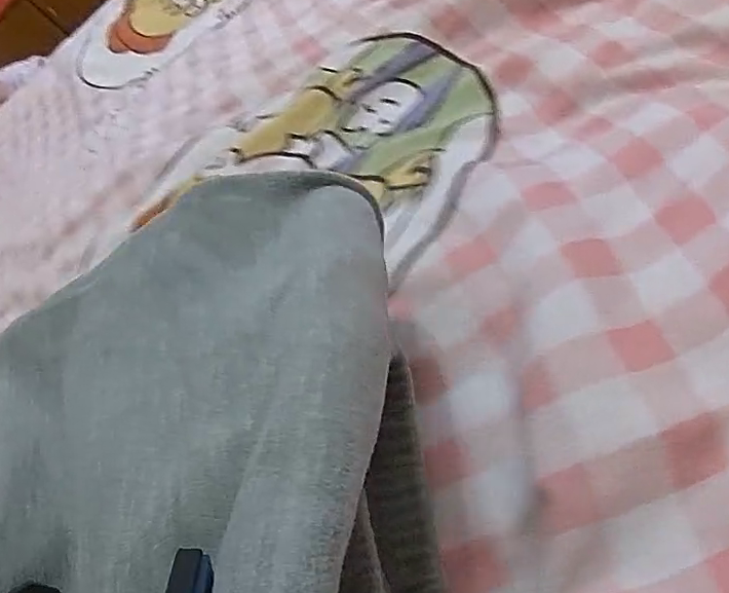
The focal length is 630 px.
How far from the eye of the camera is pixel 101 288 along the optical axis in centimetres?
19.1

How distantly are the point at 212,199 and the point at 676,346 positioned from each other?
14.4cm

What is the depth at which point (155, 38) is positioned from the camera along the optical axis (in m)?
0.746

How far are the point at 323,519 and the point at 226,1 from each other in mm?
741

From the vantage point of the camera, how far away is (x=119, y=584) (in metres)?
0.118

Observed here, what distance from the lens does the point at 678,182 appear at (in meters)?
0.194

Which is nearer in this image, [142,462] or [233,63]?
[142,462]

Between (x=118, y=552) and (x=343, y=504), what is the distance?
0.060 metres

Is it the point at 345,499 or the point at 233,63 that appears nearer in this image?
the point at 345,499

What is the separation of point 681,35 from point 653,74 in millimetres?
30

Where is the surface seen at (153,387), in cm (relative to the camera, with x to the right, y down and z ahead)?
(-5.3, 2.2, 15.2)

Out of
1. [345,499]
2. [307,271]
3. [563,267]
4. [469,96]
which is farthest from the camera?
[469,96]

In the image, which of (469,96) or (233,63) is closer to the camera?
(469,96)

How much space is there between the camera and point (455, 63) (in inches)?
12.59

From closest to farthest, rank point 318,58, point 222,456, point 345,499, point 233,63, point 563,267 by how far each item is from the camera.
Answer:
point 345,499
point 222,456
point 563,267
point 318,58
point 233,63

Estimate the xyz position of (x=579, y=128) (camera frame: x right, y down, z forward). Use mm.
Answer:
(88, -69, 240)

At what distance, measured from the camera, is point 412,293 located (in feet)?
0.751

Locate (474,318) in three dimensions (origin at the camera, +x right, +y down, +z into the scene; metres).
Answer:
(0.036, 0.006, 0.206)

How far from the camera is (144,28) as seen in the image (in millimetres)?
763

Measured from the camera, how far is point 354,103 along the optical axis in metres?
0.355

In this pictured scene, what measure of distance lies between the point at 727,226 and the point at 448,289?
0.323 feet

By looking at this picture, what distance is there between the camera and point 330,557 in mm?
91

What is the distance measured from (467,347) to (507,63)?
169 mm
